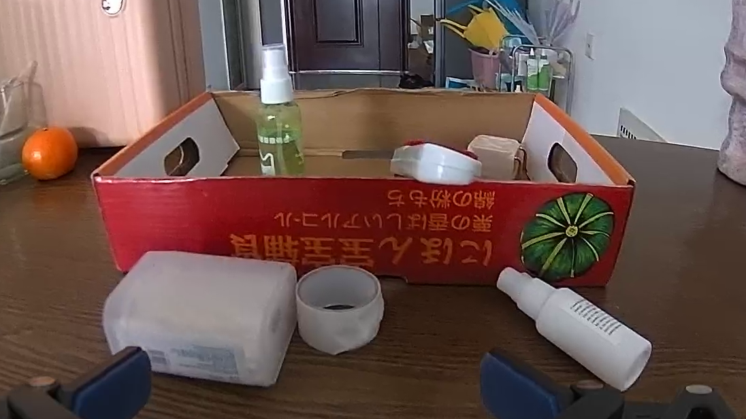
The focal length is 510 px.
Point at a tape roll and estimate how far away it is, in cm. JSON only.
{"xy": [325, 313], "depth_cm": 24.2}
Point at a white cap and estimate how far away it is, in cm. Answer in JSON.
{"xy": [276, 86], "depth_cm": 33.9}
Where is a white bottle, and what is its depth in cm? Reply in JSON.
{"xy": [612, 351], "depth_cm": 20.3}
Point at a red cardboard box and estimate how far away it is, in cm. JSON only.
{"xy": [188, 188], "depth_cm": 28.3}
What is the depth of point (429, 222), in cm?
27.5
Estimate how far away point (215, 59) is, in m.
3.29
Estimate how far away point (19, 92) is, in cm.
50.2
